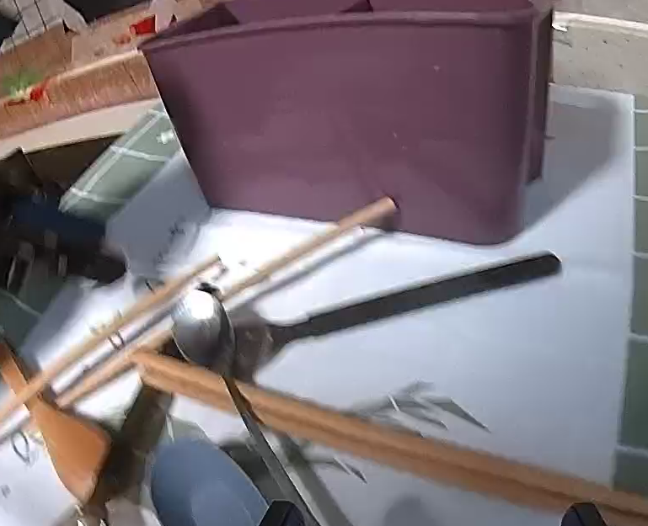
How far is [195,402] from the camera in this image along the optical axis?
0.200 m

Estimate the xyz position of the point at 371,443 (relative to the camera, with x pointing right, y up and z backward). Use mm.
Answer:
(15, -59, -163)

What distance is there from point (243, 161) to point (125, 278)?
0.297 ft

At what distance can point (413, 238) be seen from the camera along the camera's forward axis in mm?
235

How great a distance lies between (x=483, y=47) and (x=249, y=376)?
149 millimetres

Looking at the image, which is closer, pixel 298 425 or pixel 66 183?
pixel 298 425

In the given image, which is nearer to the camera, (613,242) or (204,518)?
(204,518)

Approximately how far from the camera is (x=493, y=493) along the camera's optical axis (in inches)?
5.58

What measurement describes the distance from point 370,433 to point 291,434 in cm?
3.0

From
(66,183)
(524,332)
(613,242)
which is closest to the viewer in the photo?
(524,332)

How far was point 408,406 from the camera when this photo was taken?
0.174 m

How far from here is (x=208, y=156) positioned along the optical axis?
0.879 ft

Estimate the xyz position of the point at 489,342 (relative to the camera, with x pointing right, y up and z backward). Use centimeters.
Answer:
(6.1, -2.9, -18.4)

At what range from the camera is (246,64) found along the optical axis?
0.213 metres

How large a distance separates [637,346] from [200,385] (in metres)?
0.166

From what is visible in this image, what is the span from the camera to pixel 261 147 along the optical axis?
0.245 meters

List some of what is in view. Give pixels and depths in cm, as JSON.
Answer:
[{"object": "blue spoon", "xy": [207, 504], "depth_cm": 15.4}, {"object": "purple utensil caddy", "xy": [350, 117], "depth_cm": 20.8}, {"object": "metal spoon", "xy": [203, 323], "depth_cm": 20.4}]

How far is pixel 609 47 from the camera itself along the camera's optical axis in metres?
0.285
